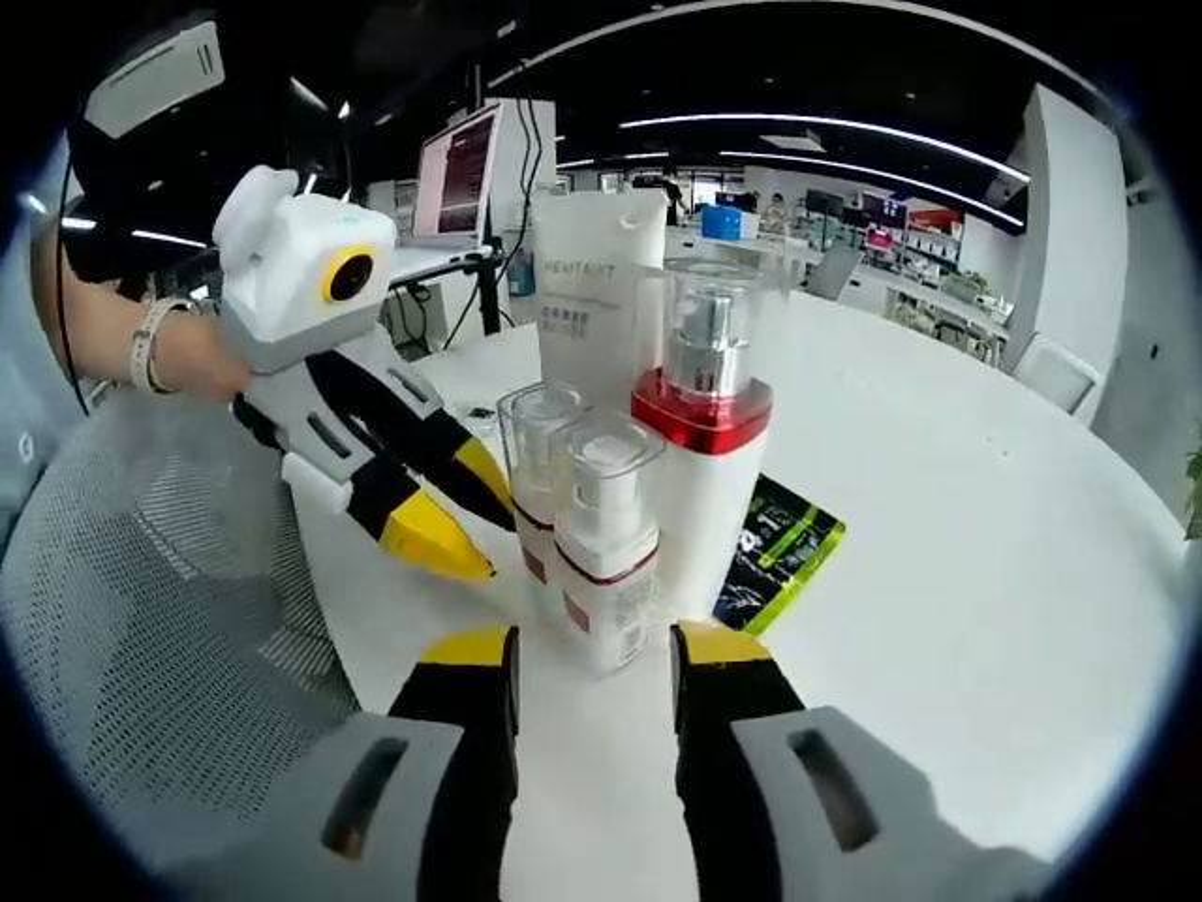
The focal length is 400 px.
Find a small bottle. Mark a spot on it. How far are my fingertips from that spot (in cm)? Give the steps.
Where the fingertips would meet: pixel (629, 612), depth ≈ 12.8 cm
Small bottle: pixel (607, 534), depth ≈ 11.2 cm
Forward = object depth - fingertip depth = 11.2 - 12.8 = -1.6 cm
Right of the fingertips ≈ -0.8 cm
Down from the fingertips ≈ -3.1 cm
Distance = sqrt(forward^2 + right^2 + down^2) = sqrt((-1.6)^2 + (-0.8)^2 + (-3.1)^2) = 3.6 cm
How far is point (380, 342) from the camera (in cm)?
17.7
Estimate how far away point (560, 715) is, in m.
0.145
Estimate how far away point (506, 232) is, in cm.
375.8
